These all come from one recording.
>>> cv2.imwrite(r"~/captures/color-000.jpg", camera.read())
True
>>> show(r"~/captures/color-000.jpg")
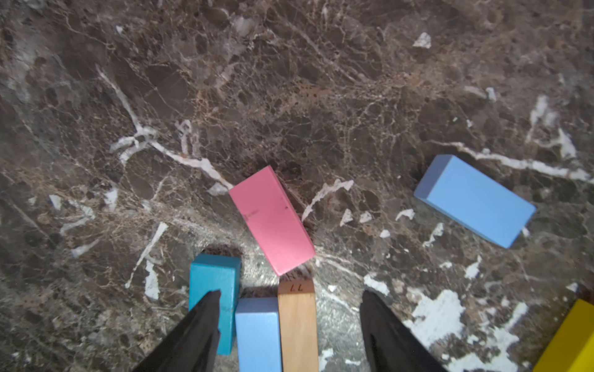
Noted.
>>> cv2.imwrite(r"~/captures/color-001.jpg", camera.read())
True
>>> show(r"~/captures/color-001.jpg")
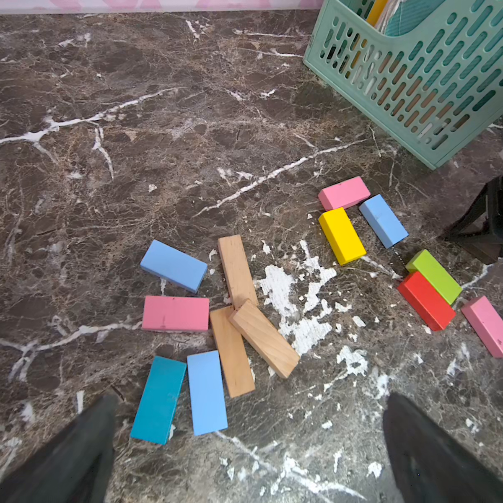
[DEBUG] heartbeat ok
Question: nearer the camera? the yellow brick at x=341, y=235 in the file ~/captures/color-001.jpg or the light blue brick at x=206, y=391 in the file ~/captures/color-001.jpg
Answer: light blue brick

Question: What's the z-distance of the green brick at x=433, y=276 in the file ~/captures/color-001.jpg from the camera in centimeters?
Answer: 33.1

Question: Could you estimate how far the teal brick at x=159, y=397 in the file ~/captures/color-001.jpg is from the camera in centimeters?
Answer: 24.1

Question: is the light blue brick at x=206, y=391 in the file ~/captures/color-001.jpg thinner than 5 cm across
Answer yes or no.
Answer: Yes.

